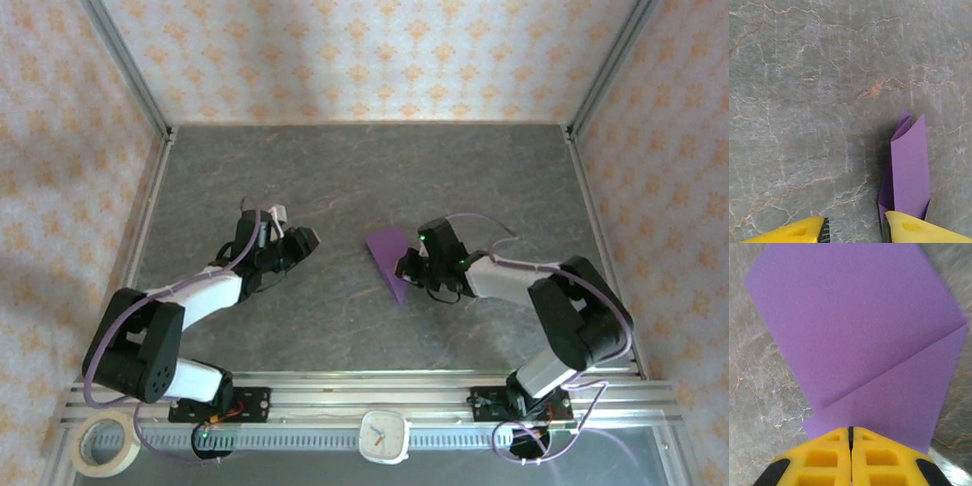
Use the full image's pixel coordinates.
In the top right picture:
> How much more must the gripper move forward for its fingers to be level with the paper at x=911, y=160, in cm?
15.0
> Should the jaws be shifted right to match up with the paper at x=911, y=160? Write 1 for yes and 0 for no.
1
